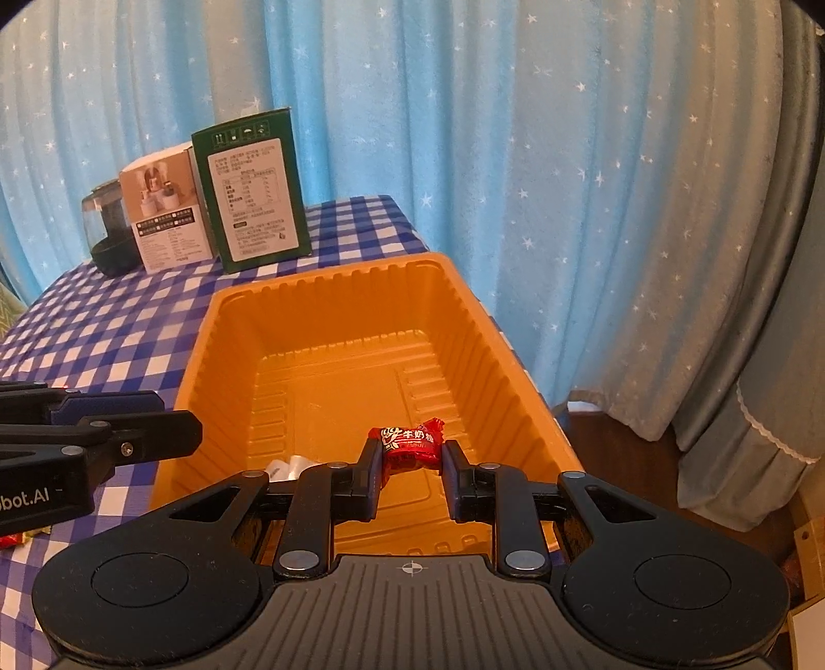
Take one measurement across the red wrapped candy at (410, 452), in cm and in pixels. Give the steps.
Physical size: about 1.7 cm
Edge pixels: (406, 427), (413, 470)
Apparent size = sqrt((413 - 406)^2 + (470 - 427)^2) = 44 px
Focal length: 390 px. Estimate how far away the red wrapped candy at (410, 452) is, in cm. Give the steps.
Distance from the camera = focal length * physical size / apparent size = 390 * 1.7 / 44 = 15.1 cm
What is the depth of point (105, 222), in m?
0.491
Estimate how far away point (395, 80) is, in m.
0.561
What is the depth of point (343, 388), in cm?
30.4
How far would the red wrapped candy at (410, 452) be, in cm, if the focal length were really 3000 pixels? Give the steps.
Distance from the camera = focal length * physical size / apparent size = 3000 * 1.7 / 44 = 115.9 cm
